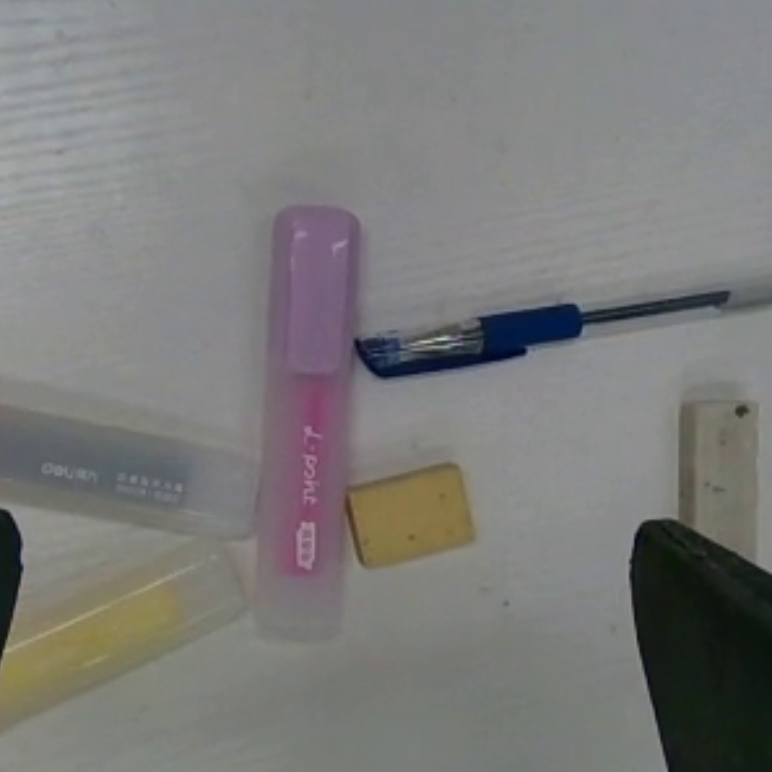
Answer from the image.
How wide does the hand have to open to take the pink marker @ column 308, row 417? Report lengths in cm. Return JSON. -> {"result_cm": 2.3}
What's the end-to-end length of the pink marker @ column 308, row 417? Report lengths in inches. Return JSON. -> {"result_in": 4.7}
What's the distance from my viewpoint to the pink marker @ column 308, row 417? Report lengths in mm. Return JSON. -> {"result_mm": 275}
